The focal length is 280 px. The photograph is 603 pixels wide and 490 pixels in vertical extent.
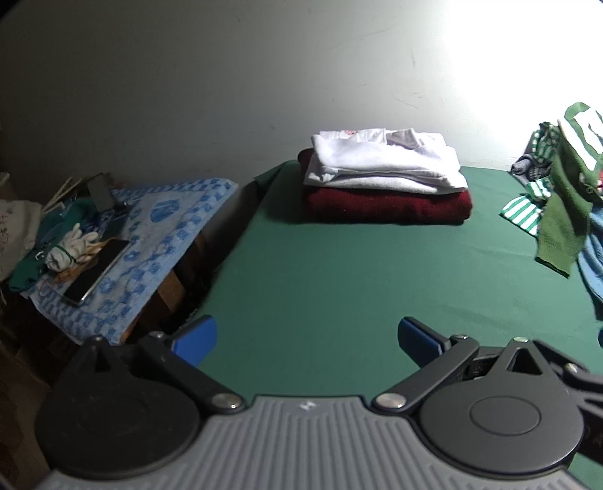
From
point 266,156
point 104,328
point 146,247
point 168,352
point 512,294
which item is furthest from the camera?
point 266,156

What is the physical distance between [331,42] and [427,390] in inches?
22.72

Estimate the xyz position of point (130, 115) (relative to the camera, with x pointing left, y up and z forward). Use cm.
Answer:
(48.7, 36.5, 57.8)

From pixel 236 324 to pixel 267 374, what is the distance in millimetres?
77

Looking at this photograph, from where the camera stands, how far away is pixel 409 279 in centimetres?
33.8

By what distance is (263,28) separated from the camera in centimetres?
42.8

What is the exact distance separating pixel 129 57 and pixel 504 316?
0.905 metres

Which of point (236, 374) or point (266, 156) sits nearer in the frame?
point (236, 374)

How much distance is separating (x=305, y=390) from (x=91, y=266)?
47.3 cm

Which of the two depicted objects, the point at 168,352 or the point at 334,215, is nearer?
the point at 168,352

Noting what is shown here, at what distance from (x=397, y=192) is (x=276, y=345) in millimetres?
272

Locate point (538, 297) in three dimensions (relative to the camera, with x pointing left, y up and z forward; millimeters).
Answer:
(-304, -61, 283)

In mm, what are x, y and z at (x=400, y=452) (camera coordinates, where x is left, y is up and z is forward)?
(-18, -40, 44)

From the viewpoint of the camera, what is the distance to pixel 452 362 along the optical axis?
77 mm

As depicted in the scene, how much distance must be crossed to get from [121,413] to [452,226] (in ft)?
1.479

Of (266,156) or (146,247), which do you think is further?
(266,156)

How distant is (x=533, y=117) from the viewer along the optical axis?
432 mm

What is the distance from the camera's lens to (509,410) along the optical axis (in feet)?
0.157

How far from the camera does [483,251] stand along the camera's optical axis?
0.358 m

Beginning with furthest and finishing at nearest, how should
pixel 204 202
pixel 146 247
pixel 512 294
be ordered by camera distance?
pixel 204 202, pixel 146 247, pixel 512 294

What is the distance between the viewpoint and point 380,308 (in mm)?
311

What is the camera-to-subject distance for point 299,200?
1.622 feet

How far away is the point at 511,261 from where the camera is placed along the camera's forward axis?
33.6 cm
